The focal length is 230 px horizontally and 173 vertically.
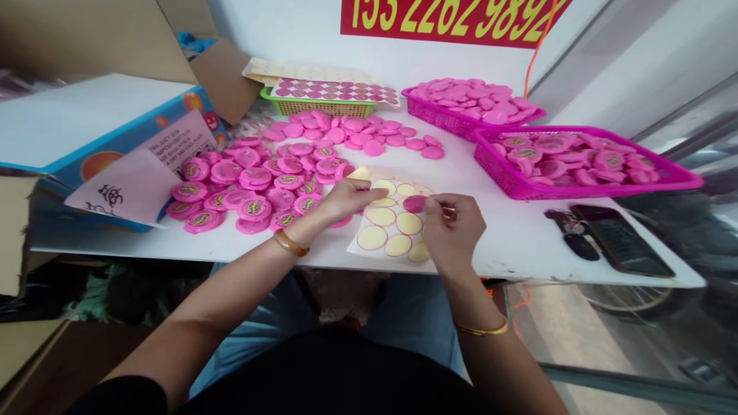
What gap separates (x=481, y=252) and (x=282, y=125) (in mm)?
601

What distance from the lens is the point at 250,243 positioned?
0.365m

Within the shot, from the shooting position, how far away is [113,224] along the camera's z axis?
13.47 inches

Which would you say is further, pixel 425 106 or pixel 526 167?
pixel 425 106

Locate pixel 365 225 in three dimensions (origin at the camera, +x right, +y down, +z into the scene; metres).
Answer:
(-0.006, 0.029, 0.296)

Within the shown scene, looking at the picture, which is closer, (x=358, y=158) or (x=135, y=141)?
(x=135, y=141)

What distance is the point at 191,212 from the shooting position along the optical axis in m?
0.375

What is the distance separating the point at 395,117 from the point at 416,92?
0.109m

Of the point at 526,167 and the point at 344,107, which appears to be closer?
the point at 526,167

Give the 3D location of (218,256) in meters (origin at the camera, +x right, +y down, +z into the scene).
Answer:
(-0.235, 0.102, 0.349)

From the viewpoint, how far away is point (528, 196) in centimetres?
48.7

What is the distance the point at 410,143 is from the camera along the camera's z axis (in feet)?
1.962

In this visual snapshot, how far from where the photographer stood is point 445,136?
0.658 meters

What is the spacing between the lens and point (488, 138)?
55.8 centimetres

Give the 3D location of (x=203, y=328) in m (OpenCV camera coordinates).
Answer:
(-0.173, 0.166, 0.242)

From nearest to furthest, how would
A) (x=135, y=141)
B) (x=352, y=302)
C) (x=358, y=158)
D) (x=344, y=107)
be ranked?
(x=135, y=141) < (x=358, y=158) < (x=344, y=107) < (x=352, y=302)

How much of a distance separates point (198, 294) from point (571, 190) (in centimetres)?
60.4

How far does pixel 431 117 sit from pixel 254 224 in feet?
2.079

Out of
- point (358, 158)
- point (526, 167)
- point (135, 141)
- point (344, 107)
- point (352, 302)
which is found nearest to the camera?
point (135, 141)

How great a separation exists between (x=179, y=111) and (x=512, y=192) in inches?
26.08

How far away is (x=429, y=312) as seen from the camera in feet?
1.601

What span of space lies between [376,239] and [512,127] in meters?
0.533

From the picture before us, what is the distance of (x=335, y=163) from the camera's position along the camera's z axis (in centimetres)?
47.5
